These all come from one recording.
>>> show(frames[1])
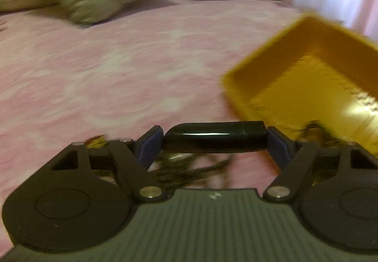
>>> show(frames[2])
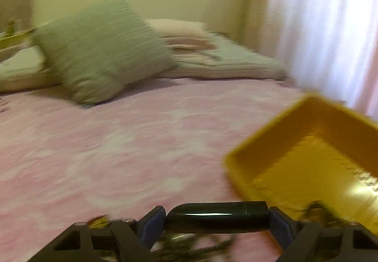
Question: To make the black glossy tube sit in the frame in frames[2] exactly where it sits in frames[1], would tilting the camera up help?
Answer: No

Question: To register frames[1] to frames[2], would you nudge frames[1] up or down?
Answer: Down

